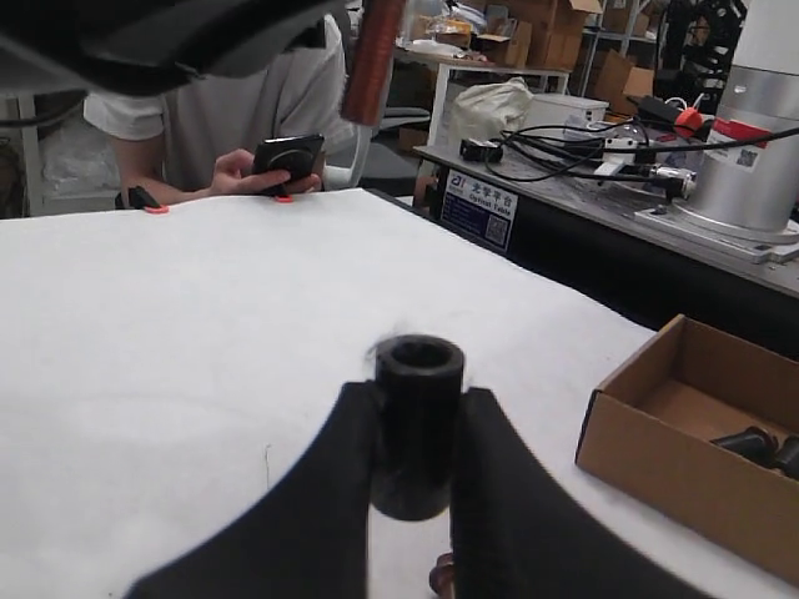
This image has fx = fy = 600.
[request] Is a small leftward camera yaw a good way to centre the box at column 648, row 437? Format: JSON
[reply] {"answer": "no"}
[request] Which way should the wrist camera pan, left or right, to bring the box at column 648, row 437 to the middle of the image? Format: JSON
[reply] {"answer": "right"}
